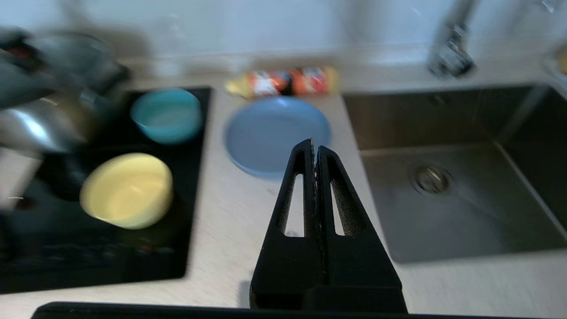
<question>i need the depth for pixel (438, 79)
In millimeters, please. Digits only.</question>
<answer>696</answer>
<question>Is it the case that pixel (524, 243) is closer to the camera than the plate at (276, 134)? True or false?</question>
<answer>false</answer>
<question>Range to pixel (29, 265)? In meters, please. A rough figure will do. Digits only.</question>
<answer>0.41</answer>
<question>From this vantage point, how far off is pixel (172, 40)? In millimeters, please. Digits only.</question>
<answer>645</answer>
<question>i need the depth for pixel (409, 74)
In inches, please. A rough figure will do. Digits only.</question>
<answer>28</answer>
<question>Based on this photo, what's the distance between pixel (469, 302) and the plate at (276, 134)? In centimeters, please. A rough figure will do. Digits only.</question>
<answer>40</answer>
